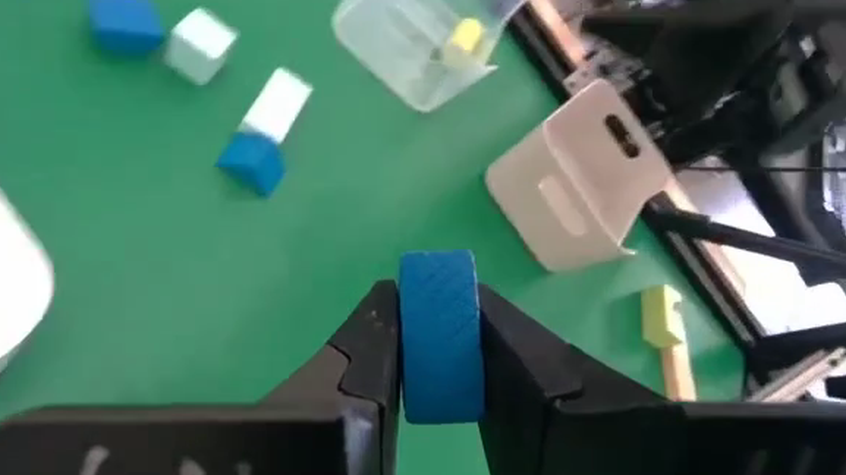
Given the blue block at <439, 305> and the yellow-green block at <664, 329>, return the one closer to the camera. That would be the blue block.
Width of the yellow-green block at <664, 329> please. Around 42 mm, I'd say.
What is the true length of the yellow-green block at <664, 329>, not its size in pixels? It's 63 mm long.
